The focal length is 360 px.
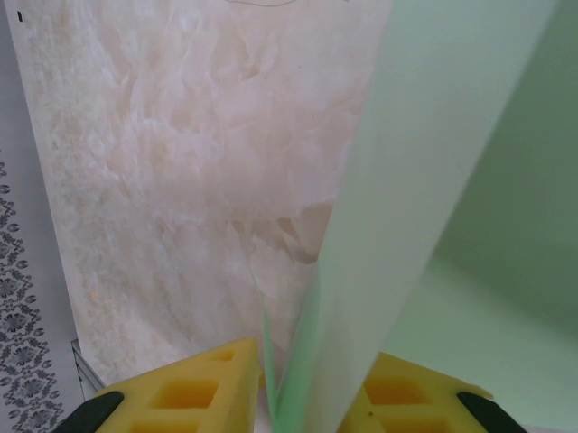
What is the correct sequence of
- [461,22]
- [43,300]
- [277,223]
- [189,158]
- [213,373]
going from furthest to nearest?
[43,300], [189,158], [277,223], [461,22], [213,373]

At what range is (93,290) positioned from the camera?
425 mm

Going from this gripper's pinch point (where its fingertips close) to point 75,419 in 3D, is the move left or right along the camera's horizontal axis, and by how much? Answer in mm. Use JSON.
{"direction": "left", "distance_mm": 35}

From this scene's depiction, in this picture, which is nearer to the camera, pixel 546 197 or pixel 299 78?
pixel 546 197

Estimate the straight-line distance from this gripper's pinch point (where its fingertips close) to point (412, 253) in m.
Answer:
0.053

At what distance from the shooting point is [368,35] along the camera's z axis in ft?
0.377

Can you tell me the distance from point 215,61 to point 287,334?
0.139 meters

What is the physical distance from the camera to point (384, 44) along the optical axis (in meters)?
0.112

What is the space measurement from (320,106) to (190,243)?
0.438ft

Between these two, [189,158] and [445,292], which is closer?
[445,292]

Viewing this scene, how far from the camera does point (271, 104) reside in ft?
0.498

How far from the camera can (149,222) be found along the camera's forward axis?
267mm

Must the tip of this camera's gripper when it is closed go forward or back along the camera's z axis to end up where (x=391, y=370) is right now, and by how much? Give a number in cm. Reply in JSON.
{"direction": "back", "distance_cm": 2.2}

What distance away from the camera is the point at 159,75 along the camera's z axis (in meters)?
0.212

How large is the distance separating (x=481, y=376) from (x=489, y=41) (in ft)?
0.317

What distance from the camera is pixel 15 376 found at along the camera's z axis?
558 mm

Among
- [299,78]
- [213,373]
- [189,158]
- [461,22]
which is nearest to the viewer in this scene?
[213,373]

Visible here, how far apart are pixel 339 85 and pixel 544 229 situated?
3.09 inches

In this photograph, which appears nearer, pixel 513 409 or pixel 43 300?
pixel 513 409

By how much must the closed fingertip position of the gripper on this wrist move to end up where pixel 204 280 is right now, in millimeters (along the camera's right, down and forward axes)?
(-54, 3, 132)

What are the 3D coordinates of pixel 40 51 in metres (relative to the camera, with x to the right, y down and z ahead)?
(-0.268, -0.182, 0.378)

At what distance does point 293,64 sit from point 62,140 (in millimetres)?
354

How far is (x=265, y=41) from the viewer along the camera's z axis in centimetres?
14.7

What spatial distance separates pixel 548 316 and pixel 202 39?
18.1 cm

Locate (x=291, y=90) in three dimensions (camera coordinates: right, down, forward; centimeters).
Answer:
(0.1, -5.2, 14.2)

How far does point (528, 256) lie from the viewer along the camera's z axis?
93 mm

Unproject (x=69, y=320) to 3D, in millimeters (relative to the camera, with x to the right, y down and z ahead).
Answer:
(-368, 168, 587)
